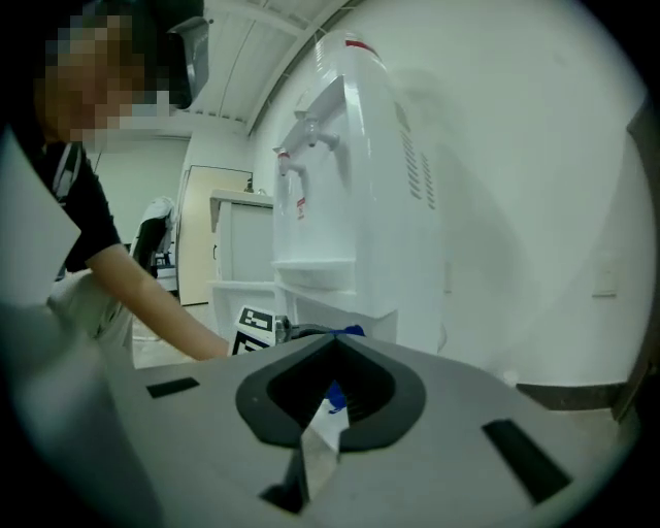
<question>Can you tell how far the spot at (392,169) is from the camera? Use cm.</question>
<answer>About 16.1 cm</answer>
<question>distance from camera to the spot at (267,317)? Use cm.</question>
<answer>About 24.1 cm</answer>
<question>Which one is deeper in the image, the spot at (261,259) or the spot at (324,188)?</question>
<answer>The spot at (261,259)</answer>
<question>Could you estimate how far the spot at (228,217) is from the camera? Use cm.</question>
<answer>About 67.2 cm</answer>
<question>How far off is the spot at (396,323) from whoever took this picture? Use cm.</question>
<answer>About 16.4 cm</answer>
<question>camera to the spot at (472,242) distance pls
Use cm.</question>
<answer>About 30.5 cm</answer>
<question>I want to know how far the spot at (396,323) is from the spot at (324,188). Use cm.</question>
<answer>About 22.6 cm</answer>
